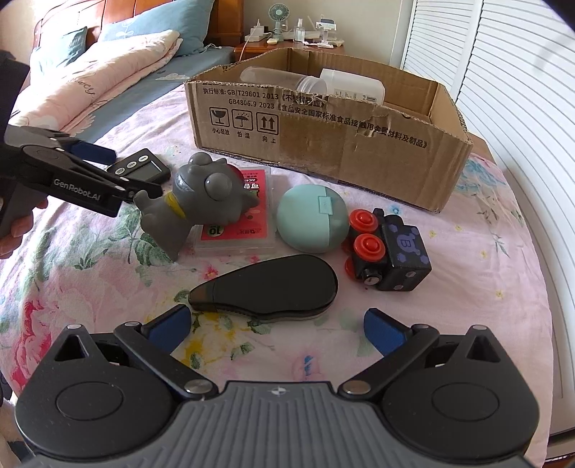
camera-to-grey toy dog distance:
15.4cm
the round mint case at x=310, y=217 depth estimate:
17.3cm
depth at the open cardboard box at x=323, y=133:
19.5cm
longest extent of the flat black teardrop-shaped case at x=270, y=286:
8.8cm
closer to camera (the red card box at x=254, y=223 vs the flat black teardrop-shaped case at x=270, y=286):
the flat black teardrop-shaped case
